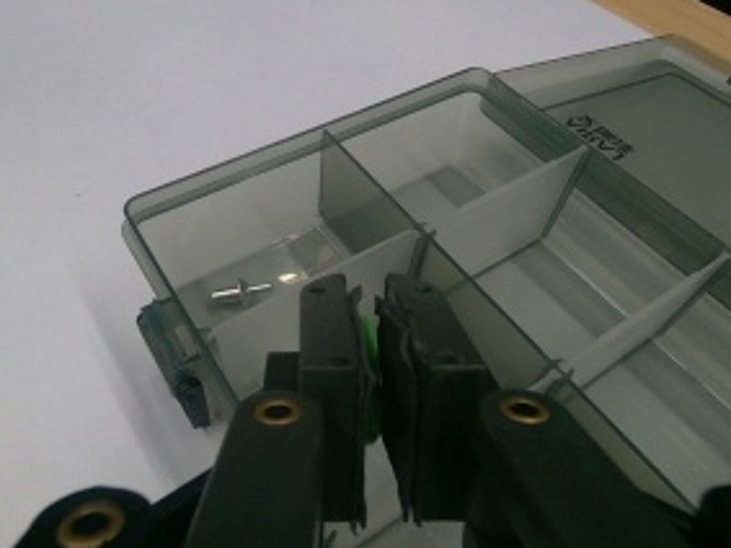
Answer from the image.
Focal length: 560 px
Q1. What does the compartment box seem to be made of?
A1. It seems to be made of clear, slightly grey-green tinted plastic.

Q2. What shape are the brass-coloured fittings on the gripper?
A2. They are round rings with a hole in the middle.

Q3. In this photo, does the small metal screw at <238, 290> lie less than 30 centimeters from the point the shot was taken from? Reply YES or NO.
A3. YES.

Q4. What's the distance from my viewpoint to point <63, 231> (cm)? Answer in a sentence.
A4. That's 19 centimeters.

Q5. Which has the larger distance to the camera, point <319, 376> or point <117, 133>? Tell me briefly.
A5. Point <117, 133>.

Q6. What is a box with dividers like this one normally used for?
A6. It is normally used for storing and sorting small items.

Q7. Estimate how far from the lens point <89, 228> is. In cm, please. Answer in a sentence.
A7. It's roughly 19 centimeters from the lens.

